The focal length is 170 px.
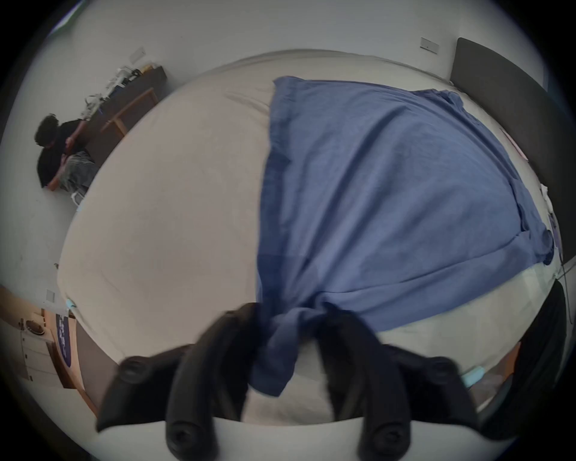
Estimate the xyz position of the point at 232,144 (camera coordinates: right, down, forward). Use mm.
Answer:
(-80, -122, 212)

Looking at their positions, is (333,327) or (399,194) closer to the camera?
(333,327)

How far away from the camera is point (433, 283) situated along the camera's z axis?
0.108 meters

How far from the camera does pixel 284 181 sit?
0.532 feet

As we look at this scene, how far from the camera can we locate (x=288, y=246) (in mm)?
135

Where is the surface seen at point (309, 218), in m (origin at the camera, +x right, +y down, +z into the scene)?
(0.017, -0.010, 0.140)

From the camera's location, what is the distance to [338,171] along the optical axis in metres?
0.156

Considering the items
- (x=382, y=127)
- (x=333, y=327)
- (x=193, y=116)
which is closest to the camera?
(x=333, y=327)

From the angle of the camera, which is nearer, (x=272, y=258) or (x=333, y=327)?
(x=333, y=327)

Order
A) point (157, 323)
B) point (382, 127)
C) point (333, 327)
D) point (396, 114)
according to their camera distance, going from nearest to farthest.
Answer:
1. point (333, 327)
2. point (157, 323)
3. point (382, 127)
4. point (396, 114)

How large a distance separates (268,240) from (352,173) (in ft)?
0.337

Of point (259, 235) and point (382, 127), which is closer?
point (259, 235)

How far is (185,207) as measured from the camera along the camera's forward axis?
0.559 feet

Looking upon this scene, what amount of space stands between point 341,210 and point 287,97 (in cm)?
26.8

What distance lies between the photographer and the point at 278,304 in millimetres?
114

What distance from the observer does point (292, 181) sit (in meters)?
0.161

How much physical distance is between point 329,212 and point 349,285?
61 mm

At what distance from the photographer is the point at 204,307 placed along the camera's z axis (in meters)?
0.121

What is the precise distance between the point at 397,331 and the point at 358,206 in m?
0.111

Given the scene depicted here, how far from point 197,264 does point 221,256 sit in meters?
0.025

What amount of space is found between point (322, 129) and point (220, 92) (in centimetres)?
40.2

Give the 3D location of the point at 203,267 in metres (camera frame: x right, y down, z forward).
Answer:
(-0.075, 0.032, 0.137)

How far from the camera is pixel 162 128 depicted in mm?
321
